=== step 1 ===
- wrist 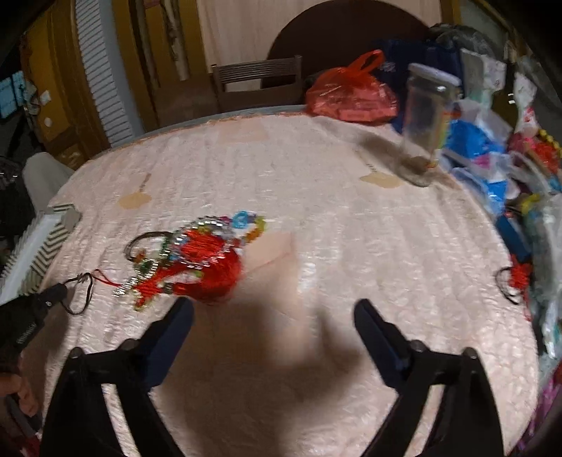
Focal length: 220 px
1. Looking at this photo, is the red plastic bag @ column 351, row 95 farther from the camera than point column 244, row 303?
Yep.
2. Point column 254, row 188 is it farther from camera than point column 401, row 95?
Nope.
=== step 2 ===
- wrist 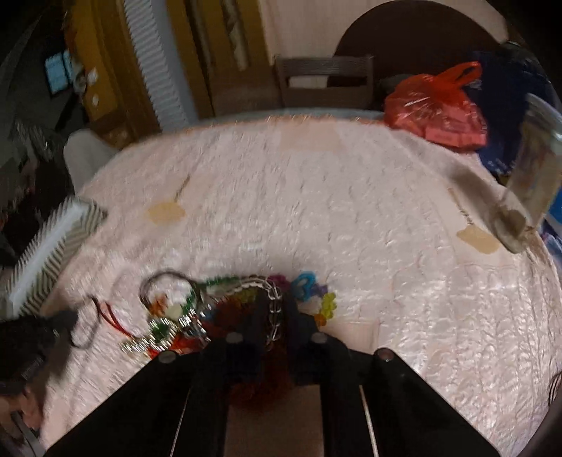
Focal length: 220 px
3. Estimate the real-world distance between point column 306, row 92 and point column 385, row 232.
Approximately 0.761 m.
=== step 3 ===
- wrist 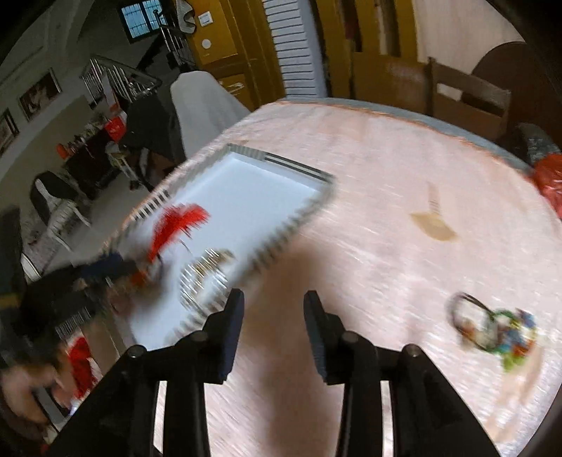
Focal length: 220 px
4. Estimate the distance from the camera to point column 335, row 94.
Approximately 0.872 m.
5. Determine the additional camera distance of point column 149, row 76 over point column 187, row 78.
Approximately 0.703 m.
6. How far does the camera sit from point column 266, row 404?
Approximately 0.155 m.
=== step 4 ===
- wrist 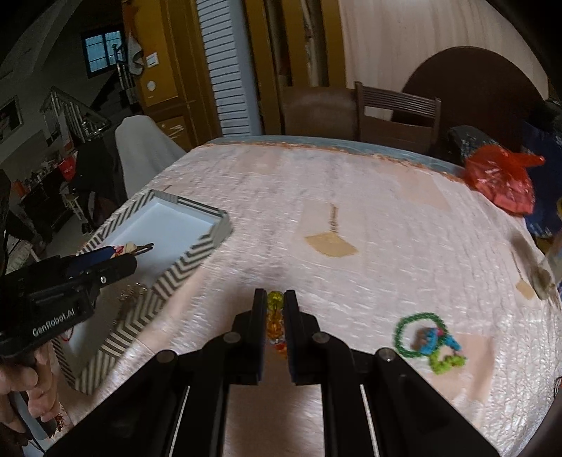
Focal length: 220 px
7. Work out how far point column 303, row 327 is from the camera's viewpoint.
Approximately 0.086 m.
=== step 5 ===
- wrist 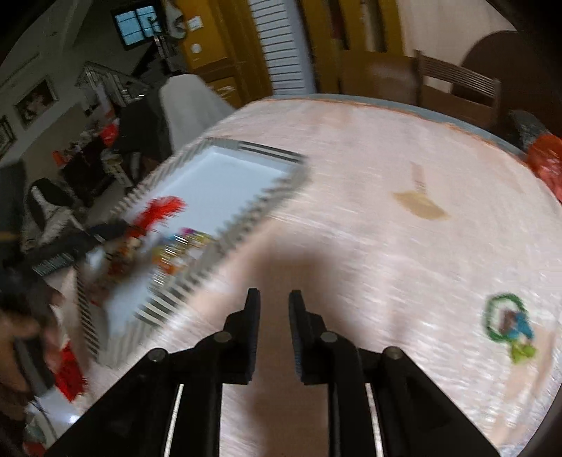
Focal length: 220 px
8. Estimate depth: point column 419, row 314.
Approximately 0.141 m.
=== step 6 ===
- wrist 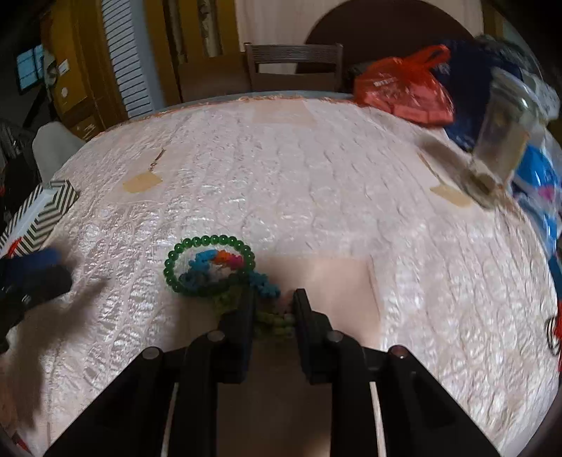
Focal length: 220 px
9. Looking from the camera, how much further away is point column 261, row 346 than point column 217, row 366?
Approximately 0.045 m.
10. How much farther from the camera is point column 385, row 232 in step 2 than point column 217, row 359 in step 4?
0.115 m.
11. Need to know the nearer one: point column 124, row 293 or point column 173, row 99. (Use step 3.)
Point column 124, row 293.
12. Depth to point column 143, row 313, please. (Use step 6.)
Approximately 0.126 m.
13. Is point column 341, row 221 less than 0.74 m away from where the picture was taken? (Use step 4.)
Yep.
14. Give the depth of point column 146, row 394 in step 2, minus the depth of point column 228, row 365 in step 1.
-0.095 m.
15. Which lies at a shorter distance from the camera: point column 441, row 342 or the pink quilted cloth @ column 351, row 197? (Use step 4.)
Point column 441, row 342.
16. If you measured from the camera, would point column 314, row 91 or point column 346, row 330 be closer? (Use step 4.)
Point column 346, row 330.
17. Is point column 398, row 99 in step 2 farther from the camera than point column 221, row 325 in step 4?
Yep.
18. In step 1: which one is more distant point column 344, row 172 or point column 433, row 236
Point column 344, row 172.
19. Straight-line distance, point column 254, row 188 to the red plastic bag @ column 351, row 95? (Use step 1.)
Approximately 0.336 m.
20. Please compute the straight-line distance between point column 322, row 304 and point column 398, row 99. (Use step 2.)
Approximately 0.421 m.
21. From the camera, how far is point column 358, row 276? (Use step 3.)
Approximately 0.211 m.
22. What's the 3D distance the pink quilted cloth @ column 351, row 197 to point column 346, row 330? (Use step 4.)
Approximately 0.238 m.
